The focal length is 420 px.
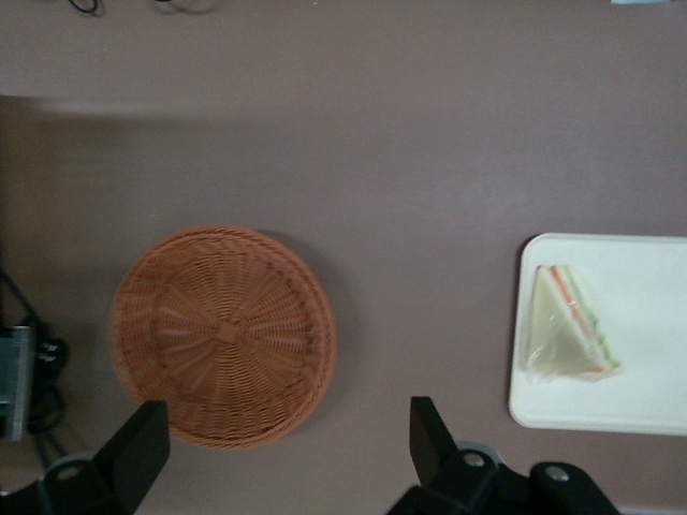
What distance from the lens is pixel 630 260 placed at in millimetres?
542

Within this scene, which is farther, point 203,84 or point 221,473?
point 221,473

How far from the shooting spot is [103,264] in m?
0.580

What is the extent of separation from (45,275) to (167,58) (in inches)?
13.69

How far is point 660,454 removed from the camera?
22.38 inches

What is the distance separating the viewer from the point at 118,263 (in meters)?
0.579

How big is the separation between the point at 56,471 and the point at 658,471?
28.58 inches

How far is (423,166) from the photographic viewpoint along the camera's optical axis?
54.5cm

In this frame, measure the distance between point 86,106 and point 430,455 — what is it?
2.095 feet

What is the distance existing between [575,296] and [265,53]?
1.702 feet

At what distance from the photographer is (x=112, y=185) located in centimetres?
56.8

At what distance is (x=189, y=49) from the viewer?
0.545 m

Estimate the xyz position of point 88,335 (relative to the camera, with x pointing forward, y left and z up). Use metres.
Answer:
(0.593, 0.370, -0.104)

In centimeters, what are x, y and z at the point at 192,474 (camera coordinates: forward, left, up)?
(60.8, 22.6, -31.2)

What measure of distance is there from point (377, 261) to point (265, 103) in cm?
25.5

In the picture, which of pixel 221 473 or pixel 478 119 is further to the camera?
pixel 221 473

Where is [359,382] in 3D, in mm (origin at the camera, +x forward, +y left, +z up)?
(580, -18, -167)

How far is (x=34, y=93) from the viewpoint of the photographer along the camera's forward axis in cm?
56.1

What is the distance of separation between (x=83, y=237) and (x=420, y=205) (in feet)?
1.535

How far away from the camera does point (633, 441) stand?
56.9cm

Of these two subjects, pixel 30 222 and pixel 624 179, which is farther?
pixel 30 222
